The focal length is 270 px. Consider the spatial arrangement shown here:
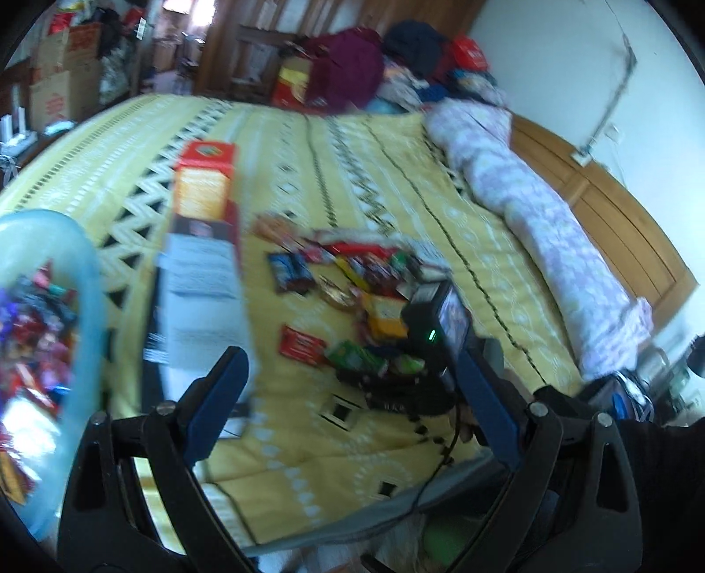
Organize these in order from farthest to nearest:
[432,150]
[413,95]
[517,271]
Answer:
[413,95] > [432,150] > [517,271]

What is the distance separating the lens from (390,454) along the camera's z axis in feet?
0.847

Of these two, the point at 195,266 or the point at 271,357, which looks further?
the point at 271,357

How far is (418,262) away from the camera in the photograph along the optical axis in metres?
0.478

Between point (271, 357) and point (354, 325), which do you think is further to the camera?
point (354, 325)

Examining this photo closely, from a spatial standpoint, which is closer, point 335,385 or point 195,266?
point 195,266

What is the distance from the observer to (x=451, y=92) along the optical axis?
4.267 ft

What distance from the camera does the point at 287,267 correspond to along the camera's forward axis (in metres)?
0.388

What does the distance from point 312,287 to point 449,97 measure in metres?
1.609

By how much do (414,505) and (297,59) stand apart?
6.170ft

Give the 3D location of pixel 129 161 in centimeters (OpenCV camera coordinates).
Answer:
(-50.1, -27.3, 42.4)

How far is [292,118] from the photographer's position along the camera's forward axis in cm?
99.2

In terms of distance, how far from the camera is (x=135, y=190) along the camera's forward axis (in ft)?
1.254

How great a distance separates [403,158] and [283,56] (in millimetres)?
1062

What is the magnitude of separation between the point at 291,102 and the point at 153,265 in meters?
1.529

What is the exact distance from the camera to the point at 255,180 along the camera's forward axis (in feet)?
1.793

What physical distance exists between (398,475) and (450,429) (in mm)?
96

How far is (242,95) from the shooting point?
1473 millimetres

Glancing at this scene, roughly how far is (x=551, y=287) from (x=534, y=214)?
24.7 centimetres

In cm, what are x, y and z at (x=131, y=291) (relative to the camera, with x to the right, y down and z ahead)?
(-27.8, 1.3, 26.7)

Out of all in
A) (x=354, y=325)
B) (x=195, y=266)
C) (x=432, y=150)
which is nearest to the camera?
(x=195, y=266)

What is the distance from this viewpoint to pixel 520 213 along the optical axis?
70.5 cm

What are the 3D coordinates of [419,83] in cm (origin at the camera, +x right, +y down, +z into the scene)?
(44.5, -122.3, 131.2)
